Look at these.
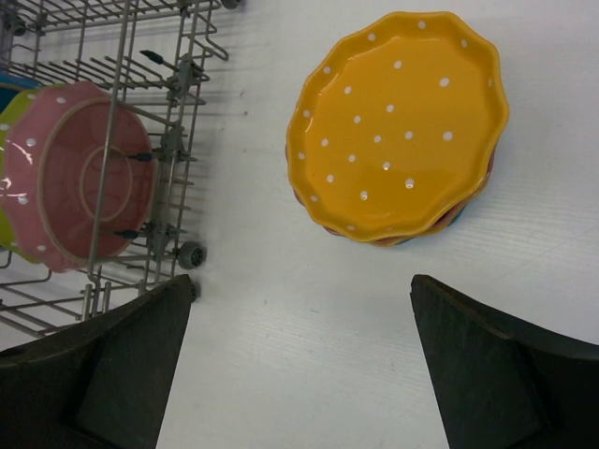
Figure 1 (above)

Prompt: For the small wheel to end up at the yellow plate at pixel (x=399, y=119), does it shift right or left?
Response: right

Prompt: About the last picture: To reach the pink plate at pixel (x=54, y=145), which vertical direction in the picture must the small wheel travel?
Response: up

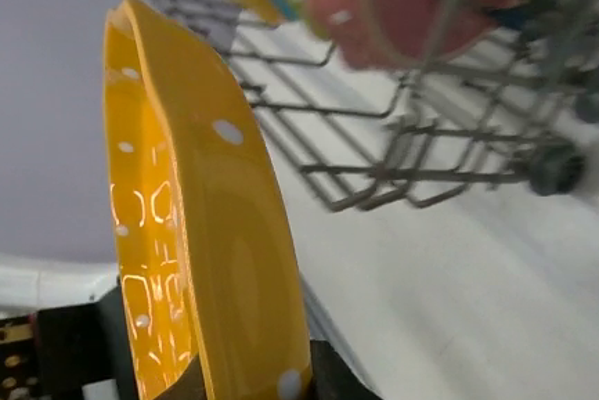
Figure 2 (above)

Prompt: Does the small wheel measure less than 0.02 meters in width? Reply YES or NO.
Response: NO

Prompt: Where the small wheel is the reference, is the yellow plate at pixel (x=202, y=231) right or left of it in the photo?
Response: left

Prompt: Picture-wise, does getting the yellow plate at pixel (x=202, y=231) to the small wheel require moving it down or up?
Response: up

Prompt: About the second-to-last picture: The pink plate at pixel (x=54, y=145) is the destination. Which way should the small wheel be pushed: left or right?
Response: left

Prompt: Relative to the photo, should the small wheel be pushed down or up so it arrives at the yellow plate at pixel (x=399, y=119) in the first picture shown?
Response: up

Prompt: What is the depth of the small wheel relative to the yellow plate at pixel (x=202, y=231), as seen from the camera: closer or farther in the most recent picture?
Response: farther

